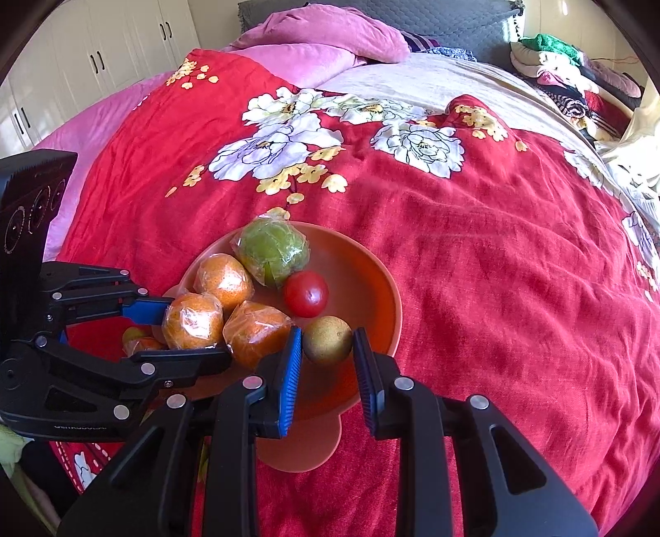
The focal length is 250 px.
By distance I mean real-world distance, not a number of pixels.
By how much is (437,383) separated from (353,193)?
0.156m

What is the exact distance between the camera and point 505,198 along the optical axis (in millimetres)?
185

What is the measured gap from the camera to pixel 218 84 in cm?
30.8

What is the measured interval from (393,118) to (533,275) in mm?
290

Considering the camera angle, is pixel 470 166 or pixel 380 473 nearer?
pixel 380 473

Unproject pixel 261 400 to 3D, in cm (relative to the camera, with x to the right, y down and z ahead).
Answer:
(-2.1, 4.2, 7.3)

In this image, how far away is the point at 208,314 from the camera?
126mm

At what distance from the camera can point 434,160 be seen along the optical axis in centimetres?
22.3

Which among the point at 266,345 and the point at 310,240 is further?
the point at 310,240

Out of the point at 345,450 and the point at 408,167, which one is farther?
the point at 408,167

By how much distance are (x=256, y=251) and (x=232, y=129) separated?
309mm

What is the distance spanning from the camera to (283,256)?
0.499 feet

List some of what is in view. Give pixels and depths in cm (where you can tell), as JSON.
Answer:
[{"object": "orange plastic bowl", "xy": [371, 264], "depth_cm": 14.7}, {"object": "wardrobe", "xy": [95, 48]}, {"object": "wrapped green citrus", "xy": [272, 249], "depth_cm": 15.2}, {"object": "small brown-green fruit", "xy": [327, 338], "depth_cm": 11.3}, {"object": "red tomato", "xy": [306, 293], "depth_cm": 14.6}]

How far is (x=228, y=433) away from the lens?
0.055 m

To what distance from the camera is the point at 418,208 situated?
18.0 cm

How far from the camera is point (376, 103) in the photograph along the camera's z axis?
0.344 m

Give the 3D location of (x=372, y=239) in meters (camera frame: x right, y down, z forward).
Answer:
(0.032, -0.023, 0.175)

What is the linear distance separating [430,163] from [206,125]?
338 mm
